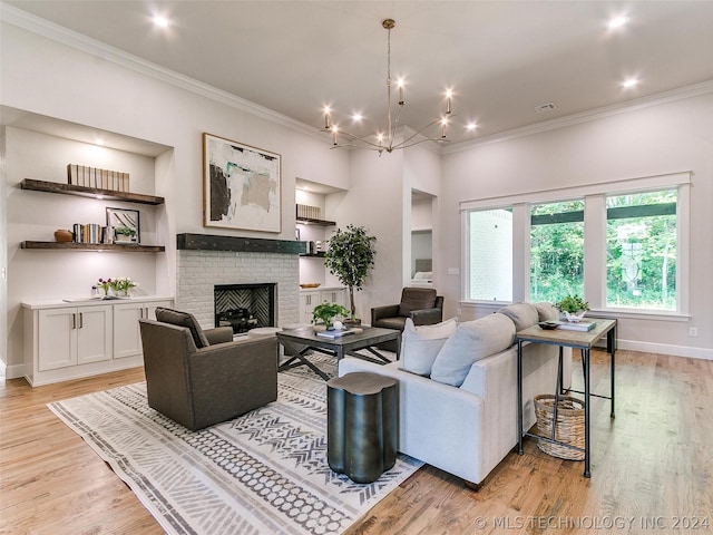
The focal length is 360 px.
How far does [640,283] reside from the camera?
204 inches

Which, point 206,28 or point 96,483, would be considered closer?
point 96,483

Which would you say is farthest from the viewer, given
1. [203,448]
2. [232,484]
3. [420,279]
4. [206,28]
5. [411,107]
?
[420,279]

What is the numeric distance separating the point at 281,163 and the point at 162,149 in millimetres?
1723

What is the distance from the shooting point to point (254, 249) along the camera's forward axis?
17.4 feet

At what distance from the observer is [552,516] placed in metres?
1.77

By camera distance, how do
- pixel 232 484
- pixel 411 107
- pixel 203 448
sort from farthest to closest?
pixel 411 107 > pixel 203 448 > pixel 232 484

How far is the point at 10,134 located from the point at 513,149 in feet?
22.7

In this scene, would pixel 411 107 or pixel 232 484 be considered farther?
pixel 411 107

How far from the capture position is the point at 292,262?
6.00m

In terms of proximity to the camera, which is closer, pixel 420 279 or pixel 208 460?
pixel 208 460

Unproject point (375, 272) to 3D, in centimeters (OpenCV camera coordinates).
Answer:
(36, 9, 655)

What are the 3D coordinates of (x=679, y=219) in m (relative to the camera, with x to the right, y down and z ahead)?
(4.35, -0.65, 4.85)

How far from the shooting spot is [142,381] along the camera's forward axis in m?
3.87

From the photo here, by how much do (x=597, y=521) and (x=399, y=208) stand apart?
4952 millimetres

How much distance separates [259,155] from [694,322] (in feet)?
21.2

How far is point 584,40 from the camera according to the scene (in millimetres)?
3754

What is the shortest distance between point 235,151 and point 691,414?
577 cm

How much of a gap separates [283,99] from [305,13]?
1.86 meters

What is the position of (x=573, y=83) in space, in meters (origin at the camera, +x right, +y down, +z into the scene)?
(2.79, -2.37, 4.62)

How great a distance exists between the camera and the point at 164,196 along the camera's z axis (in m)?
4.75

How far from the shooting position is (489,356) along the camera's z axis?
2.18 metres

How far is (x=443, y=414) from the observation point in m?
2.02
